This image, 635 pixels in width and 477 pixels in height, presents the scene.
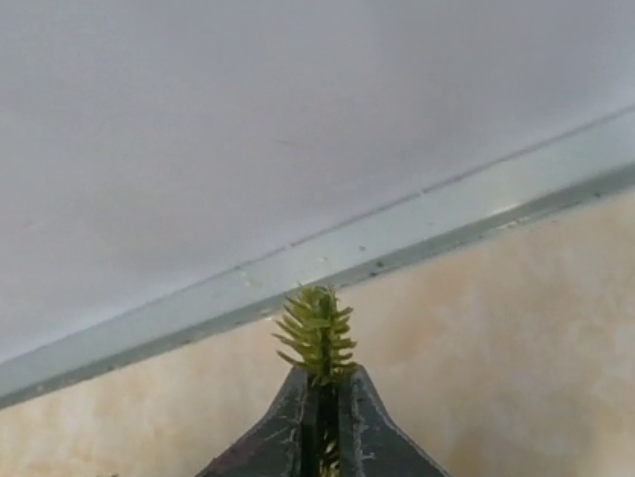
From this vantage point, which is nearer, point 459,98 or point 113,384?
point 459,98

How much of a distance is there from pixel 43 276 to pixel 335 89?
189 mm

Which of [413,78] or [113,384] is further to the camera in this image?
[113,384]

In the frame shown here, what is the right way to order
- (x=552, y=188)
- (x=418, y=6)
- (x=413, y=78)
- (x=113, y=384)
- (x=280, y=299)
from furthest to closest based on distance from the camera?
(x=113, y=384), (x=280, y=299), (x=552, y=188), (x=413, y=78), (x=418, y=6)

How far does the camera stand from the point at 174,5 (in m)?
0.18

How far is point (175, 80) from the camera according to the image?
205 mm

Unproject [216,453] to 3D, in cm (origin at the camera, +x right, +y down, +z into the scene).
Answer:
(-4.7, 10.2, 30.8)

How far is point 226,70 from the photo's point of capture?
0.20 m

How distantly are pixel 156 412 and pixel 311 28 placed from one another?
221mm

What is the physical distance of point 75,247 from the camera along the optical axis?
0.993 feet

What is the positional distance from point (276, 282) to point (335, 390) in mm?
197

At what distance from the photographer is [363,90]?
8.82 inches

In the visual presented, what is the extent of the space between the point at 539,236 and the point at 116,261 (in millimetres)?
197

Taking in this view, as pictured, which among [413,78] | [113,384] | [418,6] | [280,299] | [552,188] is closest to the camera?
[418,6]

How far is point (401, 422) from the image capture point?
259mm

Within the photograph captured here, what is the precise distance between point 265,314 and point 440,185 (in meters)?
0.10

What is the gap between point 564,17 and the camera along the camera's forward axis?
20.4 cm

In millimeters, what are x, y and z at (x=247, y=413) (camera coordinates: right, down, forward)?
(-32, 82, 303)

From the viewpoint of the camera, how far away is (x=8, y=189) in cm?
24.9

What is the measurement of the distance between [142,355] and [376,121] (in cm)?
19.3

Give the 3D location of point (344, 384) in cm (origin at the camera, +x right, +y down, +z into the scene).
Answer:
(0.5, 2.8, 12.4)

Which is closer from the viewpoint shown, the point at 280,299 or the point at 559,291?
the point at 559,291

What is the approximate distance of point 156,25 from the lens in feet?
0.60
